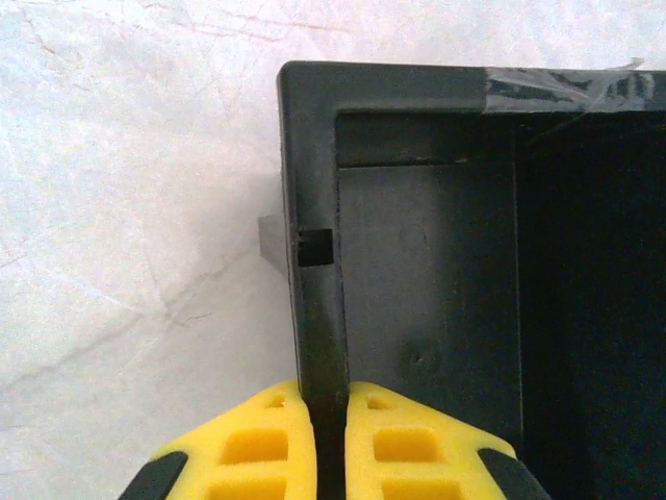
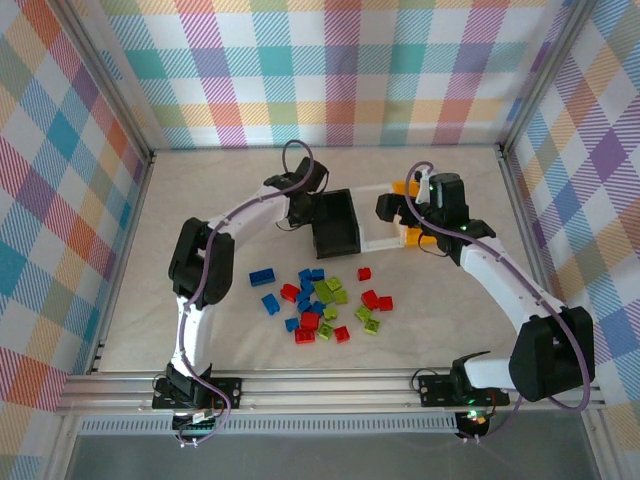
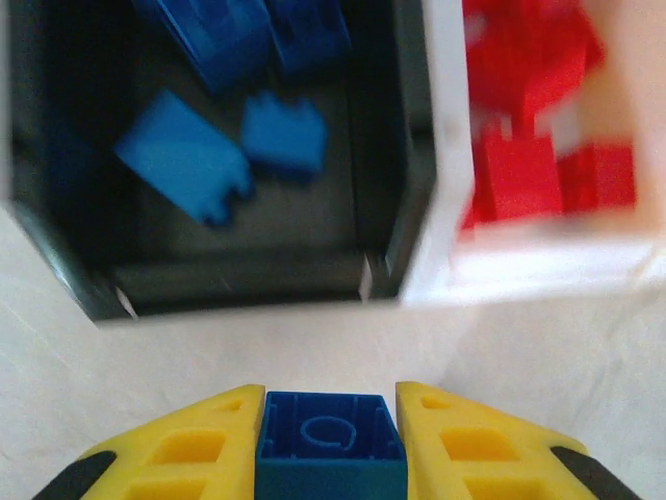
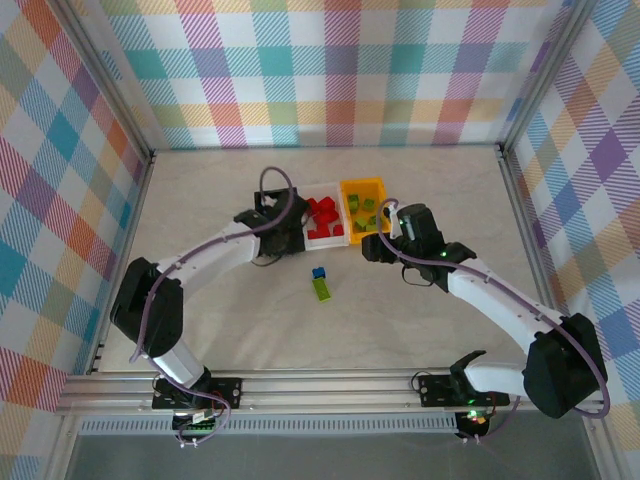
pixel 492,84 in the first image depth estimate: 8.3 centimeters
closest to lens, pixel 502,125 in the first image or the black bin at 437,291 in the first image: pixel 502,125 in the first image
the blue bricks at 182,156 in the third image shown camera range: 15.6 centimeters
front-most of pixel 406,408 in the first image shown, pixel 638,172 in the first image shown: pixel 406,408 in the first image shown
